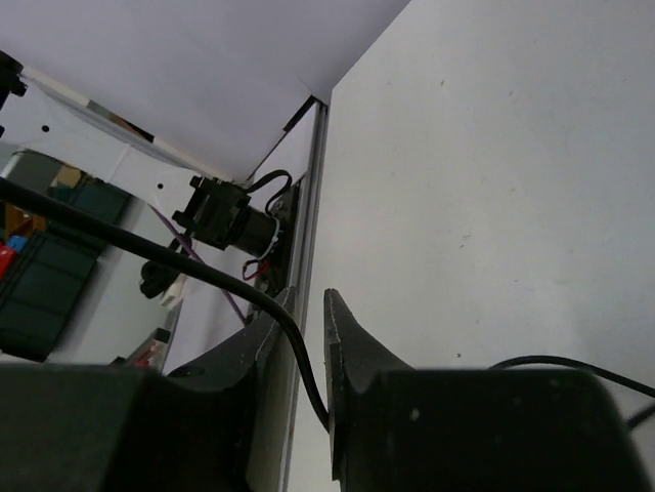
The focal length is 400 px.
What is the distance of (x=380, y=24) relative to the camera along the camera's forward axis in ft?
2.074

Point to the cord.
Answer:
(205, 269)

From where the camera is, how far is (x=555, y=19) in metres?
0.307

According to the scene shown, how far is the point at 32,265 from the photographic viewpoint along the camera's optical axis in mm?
2039

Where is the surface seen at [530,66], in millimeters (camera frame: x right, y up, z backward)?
(157, 144, -308)

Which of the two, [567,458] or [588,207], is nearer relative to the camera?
[567,458]

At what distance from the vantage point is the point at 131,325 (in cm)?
223.6

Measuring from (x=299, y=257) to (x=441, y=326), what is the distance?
275mm

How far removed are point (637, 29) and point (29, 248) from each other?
251.0 cm

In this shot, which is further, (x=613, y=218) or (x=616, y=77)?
(x=616, y=77)

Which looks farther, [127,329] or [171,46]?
[127,329]

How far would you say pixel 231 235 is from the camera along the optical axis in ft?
1.738

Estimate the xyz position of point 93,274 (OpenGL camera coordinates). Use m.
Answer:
(-1.302, -0.122, -2.210)

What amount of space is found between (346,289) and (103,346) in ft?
7.139

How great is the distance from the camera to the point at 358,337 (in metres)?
0.095

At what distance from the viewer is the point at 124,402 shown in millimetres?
32

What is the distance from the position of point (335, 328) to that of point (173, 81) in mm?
775

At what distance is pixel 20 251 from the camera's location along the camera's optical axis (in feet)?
6.662
